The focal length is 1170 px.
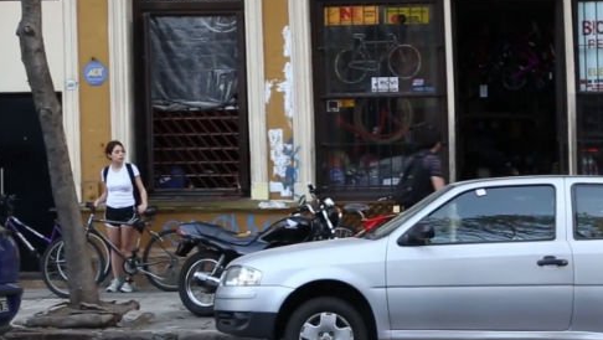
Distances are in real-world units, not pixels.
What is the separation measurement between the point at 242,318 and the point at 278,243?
8.49 feet

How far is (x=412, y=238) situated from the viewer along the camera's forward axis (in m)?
8.83

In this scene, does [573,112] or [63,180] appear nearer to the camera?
[63,180]

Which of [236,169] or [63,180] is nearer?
[63,180]

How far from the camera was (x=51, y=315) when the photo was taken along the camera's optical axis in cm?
1102

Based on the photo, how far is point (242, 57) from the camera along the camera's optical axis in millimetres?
13861

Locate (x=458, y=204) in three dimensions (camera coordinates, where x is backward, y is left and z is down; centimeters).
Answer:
(-895, -121, 26)

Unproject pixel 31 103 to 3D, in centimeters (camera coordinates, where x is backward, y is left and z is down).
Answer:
(-1408, 324, -80)

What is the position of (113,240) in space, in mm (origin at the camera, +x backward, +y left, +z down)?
(-13158, 2105, 784)

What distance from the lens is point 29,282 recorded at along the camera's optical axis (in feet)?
46.2

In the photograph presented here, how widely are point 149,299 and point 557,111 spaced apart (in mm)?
5347

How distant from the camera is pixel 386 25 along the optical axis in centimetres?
1376

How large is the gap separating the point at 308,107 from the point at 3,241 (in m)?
4.76

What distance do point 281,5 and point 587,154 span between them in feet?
13.2

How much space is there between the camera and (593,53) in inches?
537

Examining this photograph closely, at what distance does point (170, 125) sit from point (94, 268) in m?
2.01

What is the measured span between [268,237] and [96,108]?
3366mm

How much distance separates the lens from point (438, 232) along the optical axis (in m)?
8.90

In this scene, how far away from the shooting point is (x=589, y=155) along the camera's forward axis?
1373 centimetres

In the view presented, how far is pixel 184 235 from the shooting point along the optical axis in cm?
1156
